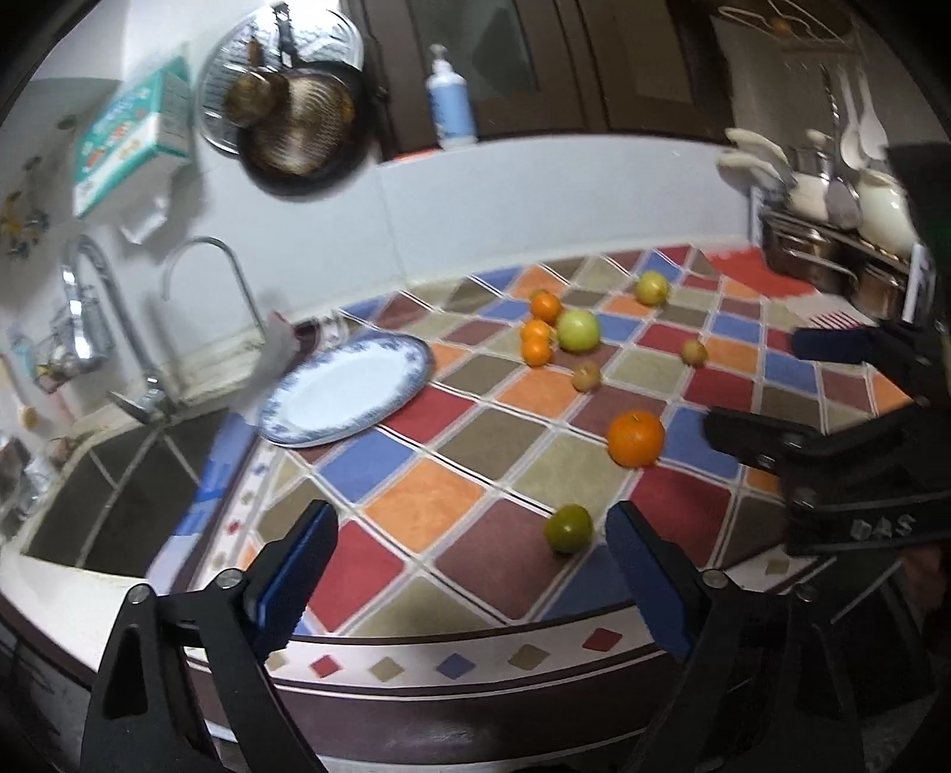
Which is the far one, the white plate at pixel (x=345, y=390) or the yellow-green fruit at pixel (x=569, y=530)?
white plate

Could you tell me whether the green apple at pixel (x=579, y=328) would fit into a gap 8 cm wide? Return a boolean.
true

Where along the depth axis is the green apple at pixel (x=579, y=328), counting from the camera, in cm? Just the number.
34.9

